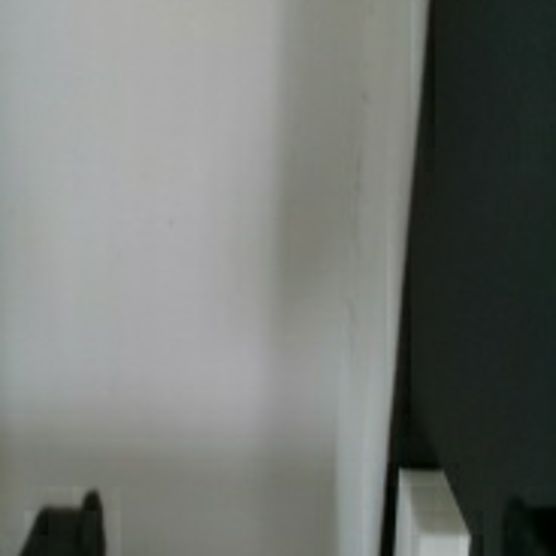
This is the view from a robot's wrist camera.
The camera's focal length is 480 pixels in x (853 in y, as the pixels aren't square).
Guess how far point (518, 370) is from the lens. In millimeters, please. Leave out the unit.
216
Based on this photo, what's the distance between point (388, 481) and point (506, 448)? In millimeters, please. Leave out the unit.
55
How far off is point (506, 370) from point (427, 255)? In millimeters, please. Leave out the unit.
49
please estimate depth for point (406, 10)
In millimeters, please. Leave out the unit.
189
I'd like the distance from the camera to point (427, 255). In millimeters, please. Leave out the unit.
206
Next, the distance between point (494, 161) and point (406, 10). In millimeters, please. Leave out the unit.
52
Work out how far point (494, 161) is from the camera's viewpoint. In millimeters, please. Leave out the unit.
201
